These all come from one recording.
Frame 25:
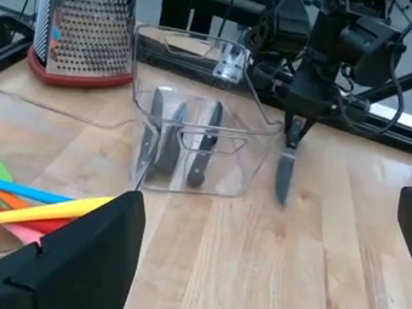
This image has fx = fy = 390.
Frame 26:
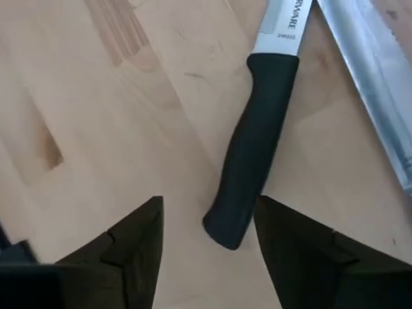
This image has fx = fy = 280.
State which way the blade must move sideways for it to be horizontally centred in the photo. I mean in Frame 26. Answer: left
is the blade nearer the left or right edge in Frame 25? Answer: right
